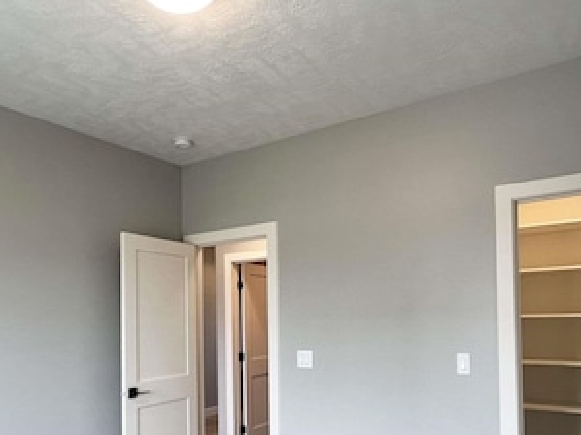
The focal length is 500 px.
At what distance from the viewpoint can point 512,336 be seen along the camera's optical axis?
2656mm

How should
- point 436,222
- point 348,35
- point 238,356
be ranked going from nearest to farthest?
point 348,35
point 436,222
point 238,356

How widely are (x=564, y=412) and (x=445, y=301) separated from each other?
6.18ft

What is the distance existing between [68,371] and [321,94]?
2354mm

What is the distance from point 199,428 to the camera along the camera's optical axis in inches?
150

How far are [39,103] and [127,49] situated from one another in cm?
89

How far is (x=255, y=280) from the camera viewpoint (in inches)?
222

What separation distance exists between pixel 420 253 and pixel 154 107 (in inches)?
71.9

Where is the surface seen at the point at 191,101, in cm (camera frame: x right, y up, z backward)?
(-60, 65, -312)

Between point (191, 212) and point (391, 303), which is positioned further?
point (191, 212)

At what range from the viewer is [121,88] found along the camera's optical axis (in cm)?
291

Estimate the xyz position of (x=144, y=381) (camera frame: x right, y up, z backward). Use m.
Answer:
(-1.05, -1.18, -3.38)

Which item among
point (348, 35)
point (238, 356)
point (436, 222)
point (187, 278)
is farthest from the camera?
point (238, 356)

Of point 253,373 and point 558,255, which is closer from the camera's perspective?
point 558,255

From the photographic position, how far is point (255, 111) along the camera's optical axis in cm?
329

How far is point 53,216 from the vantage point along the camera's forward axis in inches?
126

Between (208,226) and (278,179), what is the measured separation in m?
0.72

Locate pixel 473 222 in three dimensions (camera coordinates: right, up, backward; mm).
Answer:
(1011, -59, -2916)

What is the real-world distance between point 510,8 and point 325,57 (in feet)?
2.70

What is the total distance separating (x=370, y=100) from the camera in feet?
10.5

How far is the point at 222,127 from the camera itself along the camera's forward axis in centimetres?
351

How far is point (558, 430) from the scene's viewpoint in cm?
394
